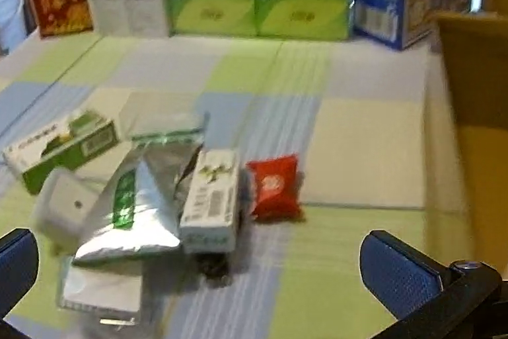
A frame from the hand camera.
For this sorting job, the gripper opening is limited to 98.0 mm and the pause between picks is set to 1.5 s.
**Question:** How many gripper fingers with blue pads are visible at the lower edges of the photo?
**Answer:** Two gripper fingers with blue pads are visible.

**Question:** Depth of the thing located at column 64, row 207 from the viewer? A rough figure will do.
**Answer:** Roughly 40 centimeters.

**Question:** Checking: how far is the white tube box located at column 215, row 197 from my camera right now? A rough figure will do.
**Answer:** About 39 centimeters.

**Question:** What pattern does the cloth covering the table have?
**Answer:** Pastel checks with stripes

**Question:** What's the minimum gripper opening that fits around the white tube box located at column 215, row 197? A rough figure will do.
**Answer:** It measures about 4 centimeters.

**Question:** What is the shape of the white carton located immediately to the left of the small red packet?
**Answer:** A rectangular box

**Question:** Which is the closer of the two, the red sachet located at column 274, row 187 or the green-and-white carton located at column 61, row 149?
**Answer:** It's the red sachet.

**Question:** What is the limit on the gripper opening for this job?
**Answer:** The gripper opening is limited to 98.0 mm.

